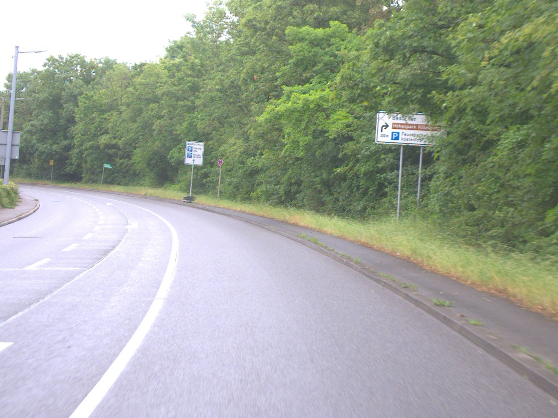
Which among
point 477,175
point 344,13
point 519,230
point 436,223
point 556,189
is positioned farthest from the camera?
point 344,13

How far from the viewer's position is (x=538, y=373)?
31.7ft

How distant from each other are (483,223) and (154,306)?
1599 cm

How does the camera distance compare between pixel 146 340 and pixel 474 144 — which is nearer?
pixel 146 340

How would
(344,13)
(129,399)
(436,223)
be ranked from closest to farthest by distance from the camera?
1. (129,399)
2. (436,223)
3. (344,13)

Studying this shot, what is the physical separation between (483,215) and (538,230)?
4986mm

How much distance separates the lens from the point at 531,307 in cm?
1501

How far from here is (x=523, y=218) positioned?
24.1 meters

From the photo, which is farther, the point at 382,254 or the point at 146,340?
the point at 382,254

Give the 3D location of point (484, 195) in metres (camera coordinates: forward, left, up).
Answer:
(28.54, -4.84, 0.31)

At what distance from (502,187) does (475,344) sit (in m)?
14.3

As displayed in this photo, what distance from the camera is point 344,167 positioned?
4600 cm

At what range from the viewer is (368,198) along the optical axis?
4410 centimetres

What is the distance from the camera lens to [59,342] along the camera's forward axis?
39.0ft

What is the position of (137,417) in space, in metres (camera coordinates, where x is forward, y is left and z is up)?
(8.11, 0.94, -1.38)

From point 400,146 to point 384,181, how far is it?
193cm

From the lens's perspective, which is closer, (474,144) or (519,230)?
(519,230)

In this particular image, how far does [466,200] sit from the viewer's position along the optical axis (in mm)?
31416

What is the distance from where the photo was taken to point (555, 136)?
22266 mm

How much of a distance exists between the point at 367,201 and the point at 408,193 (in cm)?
489

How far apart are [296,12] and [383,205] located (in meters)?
14.2

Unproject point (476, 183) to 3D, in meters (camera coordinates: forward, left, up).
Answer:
(27.58, -4.50, 0.58)

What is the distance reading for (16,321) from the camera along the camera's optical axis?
13512mm
